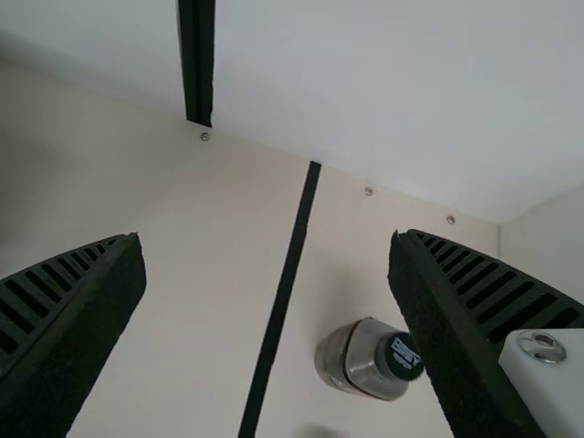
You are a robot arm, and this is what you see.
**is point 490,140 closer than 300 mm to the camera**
no

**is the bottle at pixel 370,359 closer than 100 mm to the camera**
no

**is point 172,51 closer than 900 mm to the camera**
yes

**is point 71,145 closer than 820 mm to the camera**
yes

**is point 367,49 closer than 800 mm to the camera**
yes

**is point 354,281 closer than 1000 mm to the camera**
yes

